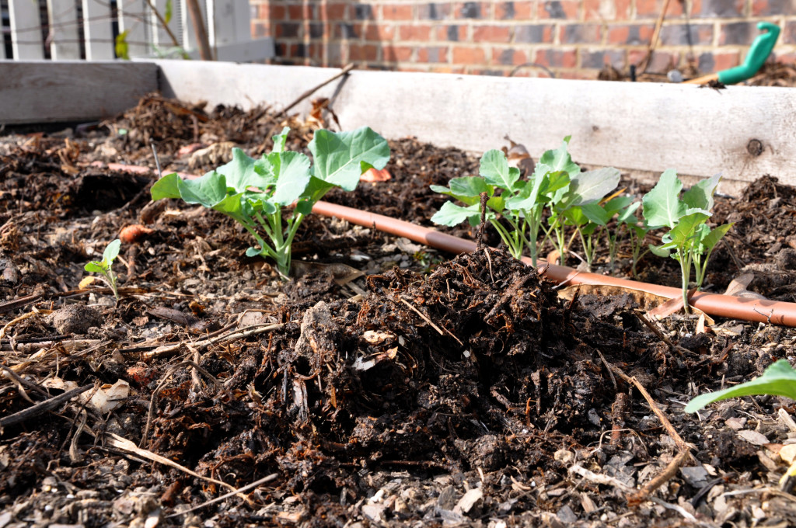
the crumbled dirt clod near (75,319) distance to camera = 693 mm
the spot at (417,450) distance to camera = 579 mm
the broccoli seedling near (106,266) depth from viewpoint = 726 mm
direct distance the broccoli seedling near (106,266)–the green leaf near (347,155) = 214 mm
